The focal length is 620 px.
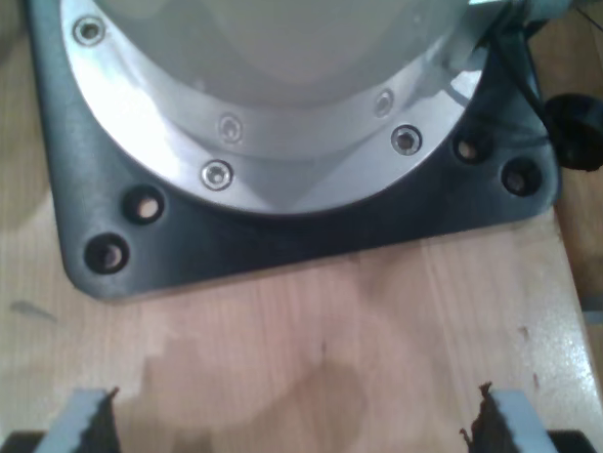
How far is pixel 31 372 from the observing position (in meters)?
0.176

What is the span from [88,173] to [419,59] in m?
0.096

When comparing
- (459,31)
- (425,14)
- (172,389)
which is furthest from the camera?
(172,389)

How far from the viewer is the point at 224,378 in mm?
178

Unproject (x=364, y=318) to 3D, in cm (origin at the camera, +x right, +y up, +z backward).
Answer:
(1.9, -2.7, -18.2)

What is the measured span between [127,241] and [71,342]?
0.033 meters

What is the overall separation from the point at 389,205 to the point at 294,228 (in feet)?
0.094

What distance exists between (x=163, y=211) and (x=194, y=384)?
0.164 feet

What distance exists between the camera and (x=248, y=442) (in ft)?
0.576

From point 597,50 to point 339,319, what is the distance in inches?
42.13

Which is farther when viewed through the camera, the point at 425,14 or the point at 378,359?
the point at 378,359

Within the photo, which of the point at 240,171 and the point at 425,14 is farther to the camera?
the point at 240,171

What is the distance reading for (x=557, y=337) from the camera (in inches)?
7.22

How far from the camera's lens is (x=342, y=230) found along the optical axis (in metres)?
0.181

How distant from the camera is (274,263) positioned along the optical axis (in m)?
0.179

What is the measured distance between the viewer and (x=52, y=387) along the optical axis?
176mm

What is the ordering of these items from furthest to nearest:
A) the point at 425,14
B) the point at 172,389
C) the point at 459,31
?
the point at 172,389 > the point at 459,31 > the point at 425,14

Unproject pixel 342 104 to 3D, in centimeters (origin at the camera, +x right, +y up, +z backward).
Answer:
(1.0, 3.1, -15.9)

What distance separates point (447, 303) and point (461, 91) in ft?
0.200

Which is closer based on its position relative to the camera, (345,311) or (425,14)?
(425,14)

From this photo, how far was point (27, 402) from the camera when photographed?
6.89 inches

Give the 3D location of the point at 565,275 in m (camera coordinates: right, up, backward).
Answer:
(0.079, -0.015, -0.186)

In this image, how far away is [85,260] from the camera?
17.6 centimetres
